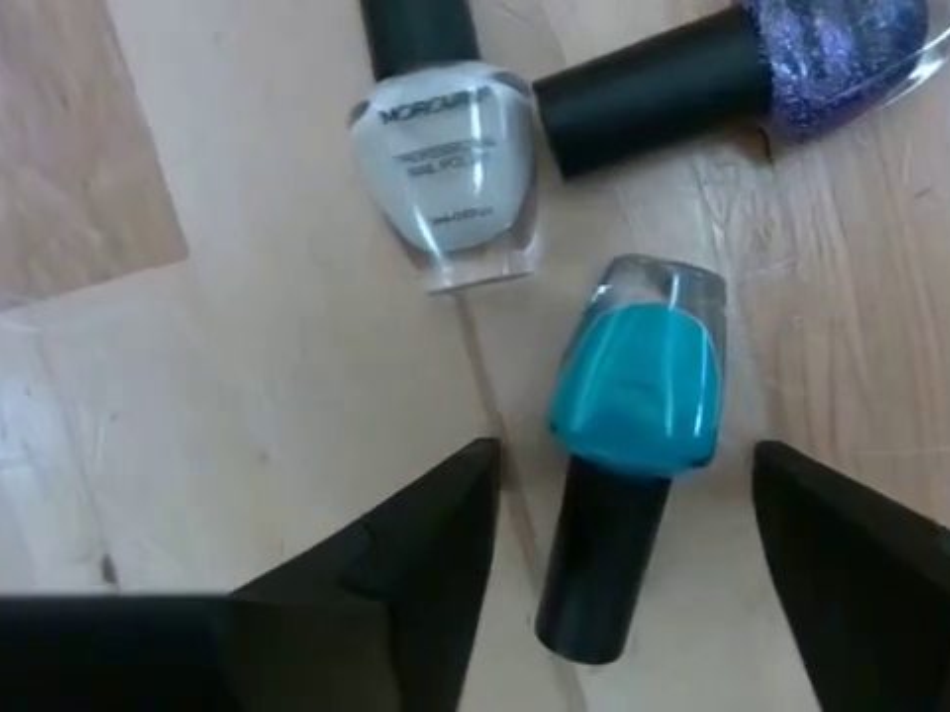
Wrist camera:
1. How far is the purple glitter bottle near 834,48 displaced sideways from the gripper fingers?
Right by 2.5 centimeters
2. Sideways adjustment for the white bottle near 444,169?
Left by 2.7 centimeters
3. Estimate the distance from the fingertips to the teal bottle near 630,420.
2.8 centimeters
